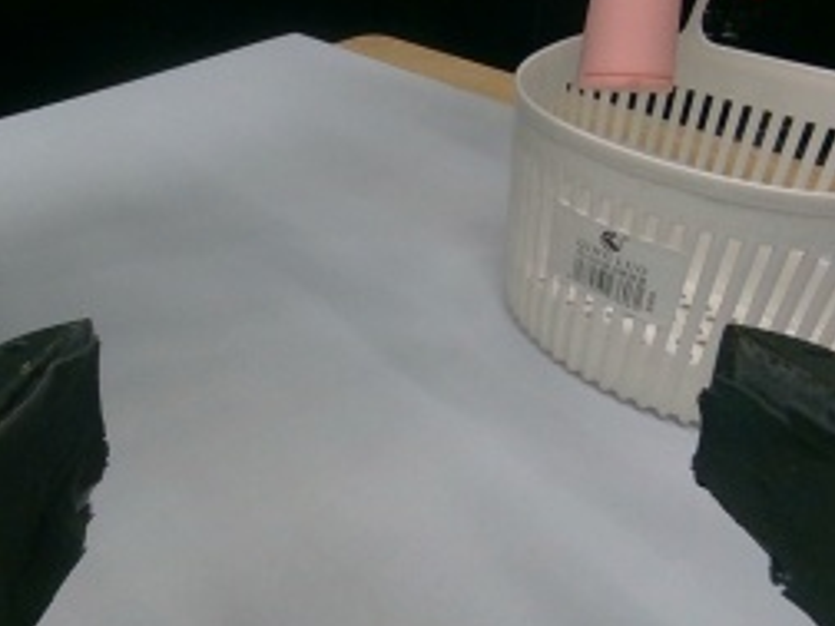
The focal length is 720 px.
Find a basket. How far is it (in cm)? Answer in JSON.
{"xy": [770, 197], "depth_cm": 19.6}
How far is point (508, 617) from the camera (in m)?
0.208
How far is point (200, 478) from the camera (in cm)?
25.5
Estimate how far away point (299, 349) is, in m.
0.308
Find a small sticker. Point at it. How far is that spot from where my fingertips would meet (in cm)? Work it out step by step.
Where the fingertips would meet: pixel (383, 362), depth: about 11.2 cm
Small sticker: pixel (627, 269), depth: about 23.7 cm
Forward = object depth - fingertip depth = 23.7 - 11.2 = 12.5 cm
Right of the fingertips: about 9.0 cm
Down from the fingertips: about -2.3 cm
Straight-line distance = sqrt(forward^2 + right^2 + down^2) = sqrt(12.5^2 + 9.0^2 + (-2.3)^2) = 15.6 cm
